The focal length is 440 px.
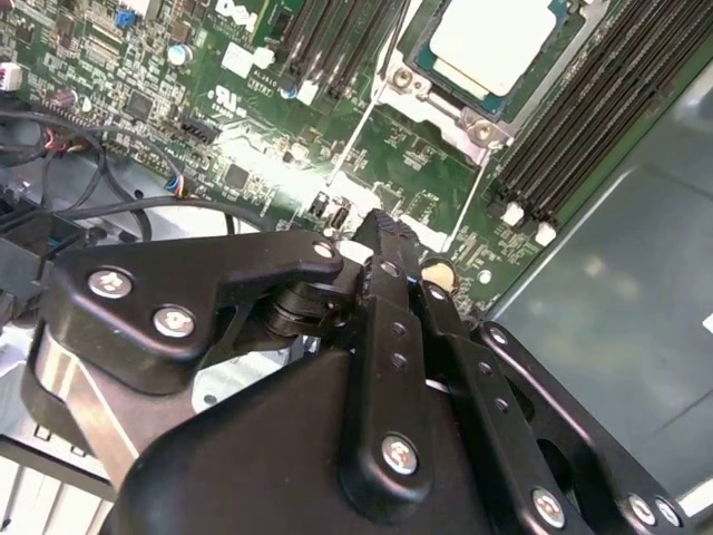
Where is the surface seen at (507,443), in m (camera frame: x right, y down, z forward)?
(0.026, 0.030, 0.074)

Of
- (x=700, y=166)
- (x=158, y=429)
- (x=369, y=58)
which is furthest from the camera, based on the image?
(x=369, y=58)

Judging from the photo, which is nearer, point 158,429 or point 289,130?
point 158,429

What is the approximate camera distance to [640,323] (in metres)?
0.16

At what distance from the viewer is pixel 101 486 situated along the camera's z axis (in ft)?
0.76

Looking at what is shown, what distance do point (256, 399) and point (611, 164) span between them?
219mm

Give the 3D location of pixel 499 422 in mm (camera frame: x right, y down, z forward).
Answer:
(26, 28, 79)

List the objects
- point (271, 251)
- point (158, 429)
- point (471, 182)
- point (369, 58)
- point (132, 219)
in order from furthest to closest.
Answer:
point (132, 219)
point (471, 182)
point (369, 58)
point (271, 251)
point (158, 429)

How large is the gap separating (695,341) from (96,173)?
0.894 feet

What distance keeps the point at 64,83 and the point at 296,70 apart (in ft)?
0.40

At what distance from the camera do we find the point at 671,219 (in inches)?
6.84

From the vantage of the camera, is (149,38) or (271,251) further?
(149,38)

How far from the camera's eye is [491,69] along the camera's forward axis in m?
0.20

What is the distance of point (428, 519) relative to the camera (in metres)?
0.06

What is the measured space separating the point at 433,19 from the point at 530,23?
4.1 cm

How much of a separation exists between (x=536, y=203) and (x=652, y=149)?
0.181ft

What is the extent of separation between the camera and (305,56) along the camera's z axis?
202mm

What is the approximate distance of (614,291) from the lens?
0.18 metres

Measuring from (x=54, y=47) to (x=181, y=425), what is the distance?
0.768 feet

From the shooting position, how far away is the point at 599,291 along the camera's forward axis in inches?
7.45

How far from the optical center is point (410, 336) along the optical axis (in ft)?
0.30

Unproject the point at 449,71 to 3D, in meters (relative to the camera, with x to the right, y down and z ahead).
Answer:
(0.043, -0.087, 0.198)

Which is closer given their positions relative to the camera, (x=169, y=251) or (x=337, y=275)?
(x=169, y=251)
